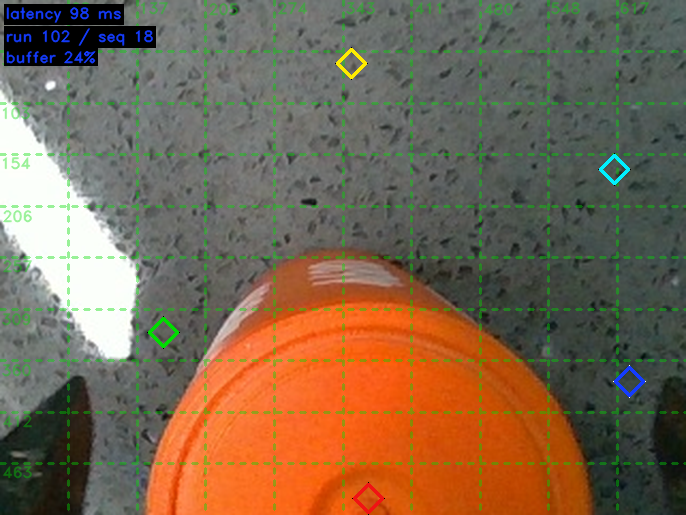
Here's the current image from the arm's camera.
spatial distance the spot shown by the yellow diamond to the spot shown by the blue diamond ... 8.1 centimeters
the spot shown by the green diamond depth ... 16.2 centimeters
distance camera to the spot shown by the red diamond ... 8.7 centimeters
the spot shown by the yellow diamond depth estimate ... 16.1 centimeters
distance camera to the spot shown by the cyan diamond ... 16.5 centimeters
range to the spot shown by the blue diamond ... 16.8 centimeters
